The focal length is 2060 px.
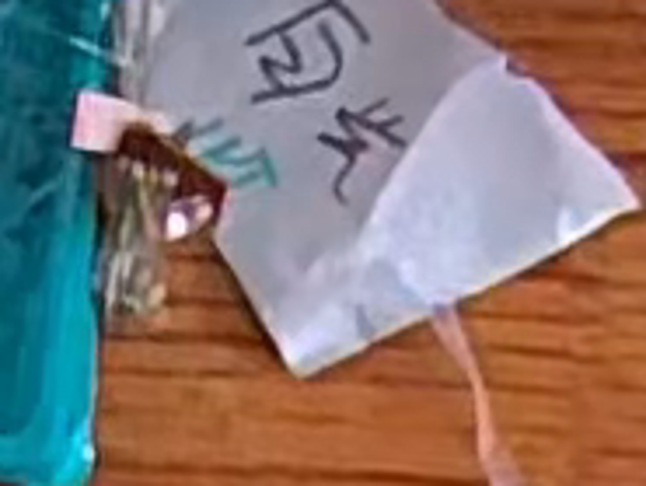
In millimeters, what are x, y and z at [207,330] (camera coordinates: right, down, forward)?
(-21, 16, 368)

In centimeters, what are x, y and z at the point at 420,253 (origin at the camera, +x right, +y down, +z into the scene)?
(1.8, 0.2, 37.3)

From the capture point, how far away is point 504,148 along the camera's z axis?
38.0 centimetres

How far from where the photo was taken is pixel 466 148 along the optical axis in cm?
38.0

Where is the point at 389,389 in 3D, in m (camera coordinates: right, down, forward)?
(0.012, 0.026, 0.368)

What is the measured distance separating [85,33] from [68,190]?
0.110ft

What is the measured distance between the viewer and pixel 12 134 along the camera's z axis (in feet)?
1.19

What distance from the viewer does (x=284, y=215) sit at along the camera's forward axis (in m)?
0.38

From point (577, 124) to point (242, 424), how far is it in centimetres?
8.4

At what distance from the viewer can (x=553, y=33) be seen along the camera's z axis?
39.1 cm

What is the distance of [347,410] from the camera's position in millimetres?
367

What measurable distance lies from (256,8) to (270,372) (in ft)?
0.23

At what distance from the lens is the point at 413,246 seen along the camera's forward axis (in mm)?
373

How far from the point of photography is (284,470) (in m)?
0.36

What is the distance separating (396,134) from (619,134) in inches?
1.66

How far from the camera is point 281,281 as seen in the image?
0.37 m

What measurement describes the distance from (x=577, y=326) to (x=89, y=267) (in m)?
0.09

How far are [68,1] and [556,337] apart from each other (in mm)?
107
